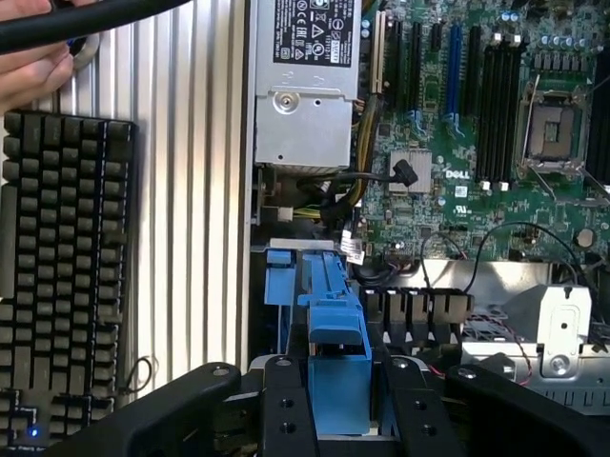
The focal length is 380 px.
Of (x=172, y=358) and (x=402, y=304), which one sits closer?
(x=402, y=304)

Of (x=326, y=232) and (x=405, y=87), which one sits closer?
(x=326, y=232)

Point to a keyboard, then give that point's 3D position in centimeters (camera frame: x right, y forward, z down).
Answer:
[63,267], at (-24.5, 37.7, 3.5)

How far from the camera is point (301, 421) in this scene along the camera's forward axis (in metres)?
0.08

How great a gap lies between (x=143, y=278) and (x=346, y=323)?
357 millimetres

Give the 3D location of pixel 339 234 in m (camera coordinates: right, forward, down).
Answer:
(0.032, 0.347, 0.002)

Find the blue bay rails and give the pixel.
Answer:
(284, 287)

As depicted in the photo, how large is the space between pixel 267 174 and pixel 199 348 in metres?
0.25

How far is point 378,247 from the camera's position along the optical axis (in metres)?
0.41

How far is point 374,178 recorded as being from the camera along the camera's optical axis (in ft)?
1.02

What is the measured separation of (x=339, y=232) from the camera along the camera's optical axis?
1.141 ft

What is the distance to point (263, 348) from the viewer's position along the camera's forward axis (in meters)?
0.31

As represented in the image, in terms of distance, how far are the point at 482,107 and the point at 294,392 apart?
0.40 m

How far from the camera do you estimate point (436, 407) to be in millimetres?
86

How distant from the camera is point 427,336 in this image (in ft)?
1.10

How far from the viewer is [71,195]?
371 mm

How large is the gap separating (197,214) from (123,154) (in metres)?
0.10

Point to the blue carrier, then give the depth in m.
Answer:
(335, 325), 0.121 m

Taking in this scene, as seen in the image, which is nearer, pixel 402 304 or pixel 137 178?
pixel 402 304

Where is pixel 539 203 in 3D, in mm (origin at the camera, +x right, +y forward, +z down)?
(262, 414, -33)
